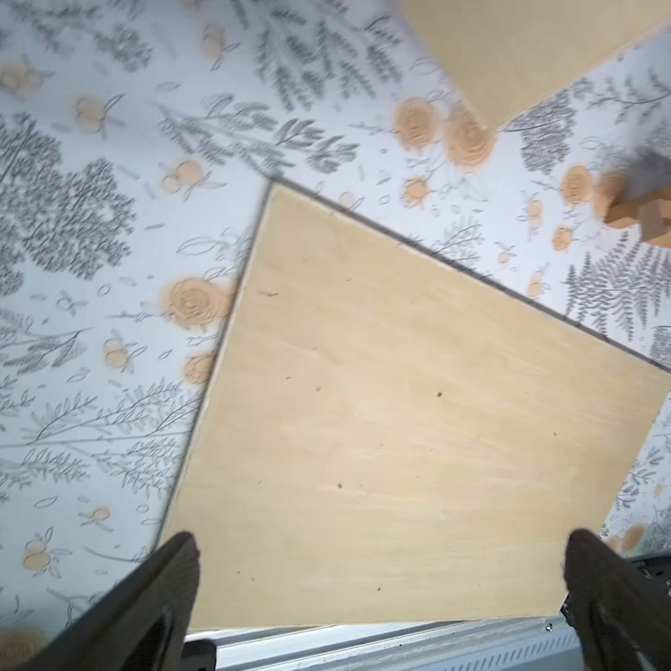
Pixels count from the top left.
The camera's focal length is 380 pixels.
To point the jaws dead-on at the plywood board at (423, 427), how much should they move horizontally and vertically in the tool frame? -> right: 3.6 centimeters, then down: 11.2 centimeters
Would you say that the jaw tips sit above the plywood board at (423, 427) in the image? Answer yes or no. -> no
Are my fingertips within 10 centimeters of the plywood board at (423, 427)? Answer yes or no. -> no
